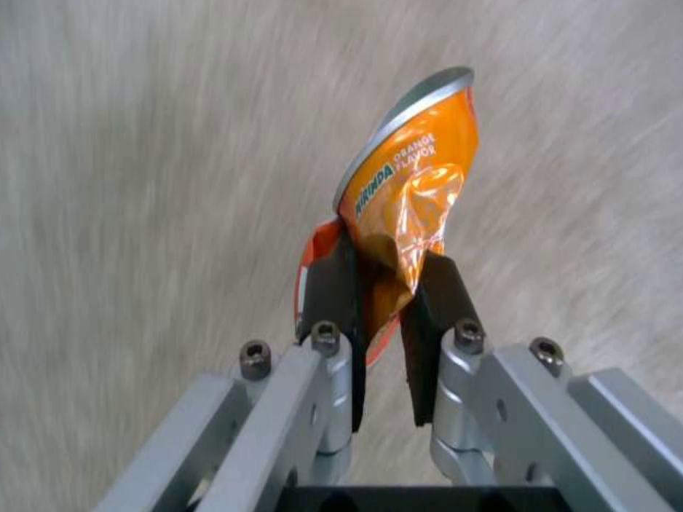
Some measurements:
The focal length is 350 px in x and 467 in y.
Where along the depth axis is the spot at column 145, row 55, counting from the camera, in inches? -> Roughly 6.1 in
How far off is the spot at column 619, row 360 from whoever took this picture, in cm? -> Roughly 20.0 cm
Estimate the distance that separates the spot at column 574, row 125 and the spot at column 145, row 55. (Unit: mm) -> Roughly 261 mm
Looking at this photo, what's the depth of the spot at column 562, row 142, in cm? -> Roughly 22.9 cm
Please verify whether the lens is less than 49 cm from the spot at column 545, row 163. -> Yep
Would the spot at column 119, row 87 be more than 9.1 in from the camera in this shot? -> Nope
